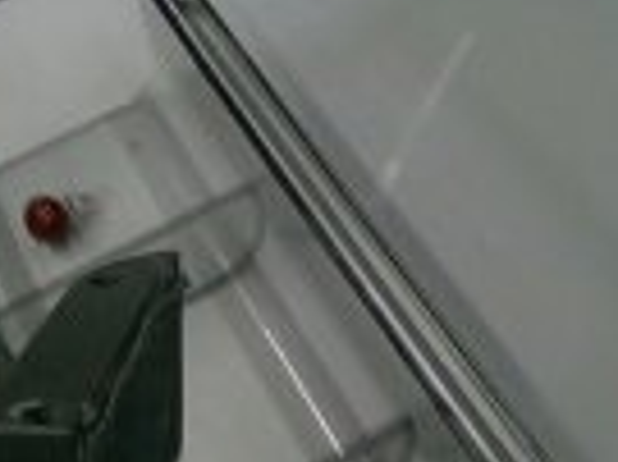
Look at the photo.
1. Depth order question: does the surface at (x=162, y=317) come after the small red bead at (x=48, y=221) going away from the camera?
No
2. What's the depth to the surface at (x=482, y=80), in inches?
9.4 inches
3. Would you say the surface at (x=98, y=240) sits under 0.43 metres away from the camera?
Yes
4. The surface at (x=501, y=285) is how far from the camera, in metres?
0.207 metres
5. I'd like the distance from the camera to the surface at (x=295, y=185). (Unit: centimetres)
17.5 centimetres
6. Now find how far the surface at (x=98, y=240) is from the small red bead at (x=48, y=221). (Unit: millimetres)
12 millimetres
